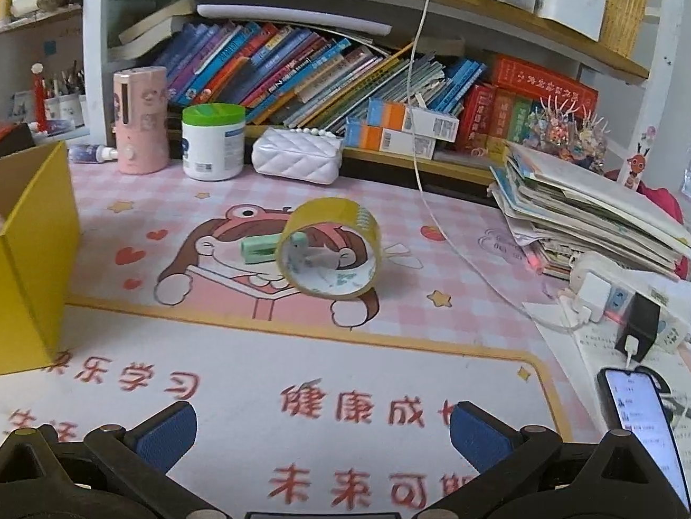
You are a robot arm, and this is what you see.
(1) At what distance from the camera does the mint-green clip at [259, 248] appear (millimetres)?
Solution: 370 millimetres
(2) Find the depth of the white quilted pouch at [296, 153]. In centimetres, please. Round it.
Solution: 51 centimetres
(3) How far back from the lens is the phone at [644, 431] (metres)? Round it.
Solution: 0.23 metres
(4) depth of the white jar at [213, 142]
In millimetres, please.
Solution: 482 millimetres
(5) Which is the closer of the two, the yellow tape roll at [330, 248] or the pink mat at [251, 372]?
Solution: the pink mat
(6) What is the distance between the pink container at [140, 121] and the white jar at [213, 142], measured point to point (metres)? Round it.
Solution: 0.12 metres
